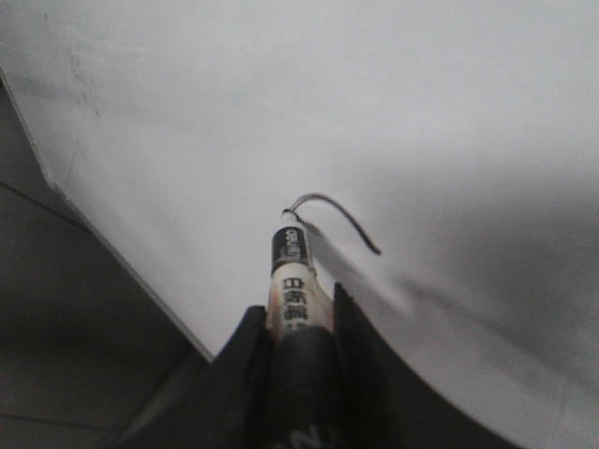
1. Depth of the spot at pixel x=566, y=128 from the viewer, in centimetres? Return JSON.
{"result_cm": 10.4}
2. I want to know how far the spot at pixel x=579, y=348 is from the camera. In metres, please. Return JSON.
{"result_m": 0.125}
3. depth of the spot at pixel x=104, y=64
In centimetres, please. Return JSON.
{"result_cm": 29.4}
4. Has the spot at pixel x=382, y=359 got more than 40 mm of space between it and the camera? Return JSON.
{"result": true}
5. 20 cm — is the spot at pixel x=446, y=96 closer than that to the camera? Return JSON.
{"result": true}
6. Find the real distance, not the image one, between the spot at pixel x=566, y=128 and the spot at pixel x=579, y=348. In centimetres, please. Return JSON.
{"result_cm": 6.1}
